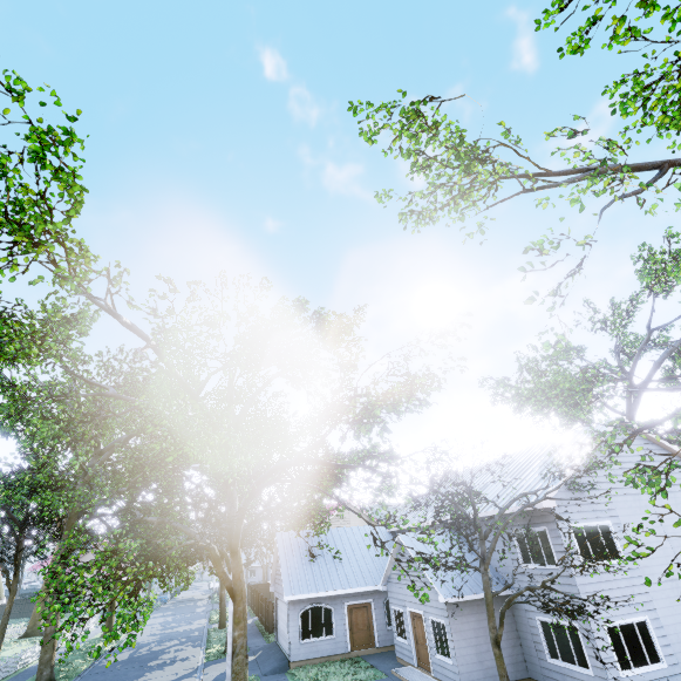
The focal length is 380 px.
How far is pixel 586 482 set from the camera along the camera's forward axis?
15171 mm

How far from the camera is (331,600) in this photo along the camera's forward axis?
68.4ft

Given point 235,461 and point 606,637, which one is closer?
point 235,461

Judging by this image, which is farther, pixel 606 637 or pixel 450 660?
pixel 450 660

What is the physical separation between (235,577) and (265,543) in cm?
5487

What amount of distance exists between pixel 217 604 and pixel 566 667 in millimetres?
50423

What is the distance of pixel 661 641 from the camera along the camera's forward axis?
12.9m

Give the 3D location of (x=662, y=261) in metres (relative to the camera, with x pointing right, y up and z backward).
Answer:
(22.14, 5.36, -26.78)

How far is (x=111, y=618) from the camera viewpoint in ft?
109

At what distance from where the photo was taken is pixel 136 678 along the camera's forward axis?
20.1 meters

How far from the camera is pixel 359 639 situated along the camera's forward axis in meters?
20.4

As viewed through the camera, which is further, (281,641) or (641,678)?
(281,641)

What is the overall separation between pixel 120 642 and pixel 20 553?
11434 mm

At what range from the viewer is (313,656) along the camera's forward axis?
1937 cm

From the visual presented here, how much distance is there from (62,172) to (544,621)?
20087 millimetres

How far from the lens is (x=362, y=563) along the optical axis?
2292 cm

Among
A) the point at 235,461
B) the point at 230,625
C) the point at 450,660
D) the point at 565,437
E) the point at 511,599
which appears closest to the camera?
the point at 235,461

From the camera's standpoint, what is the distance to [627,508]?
49.7 ft

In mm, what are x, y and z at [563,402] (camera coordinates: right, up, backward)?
(6463, -1831, -11135)

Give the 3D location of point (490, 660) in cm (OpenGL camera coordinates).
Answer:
(576, -1239, -1445)

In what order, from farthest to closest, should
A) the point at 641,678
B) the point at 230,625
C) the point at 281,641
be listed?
1. the point at 281,641
2. the point at 230,625
3. the point at 641,678

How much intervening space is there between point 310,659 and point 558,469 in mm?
15977

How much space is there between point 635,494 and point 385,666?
14.0m
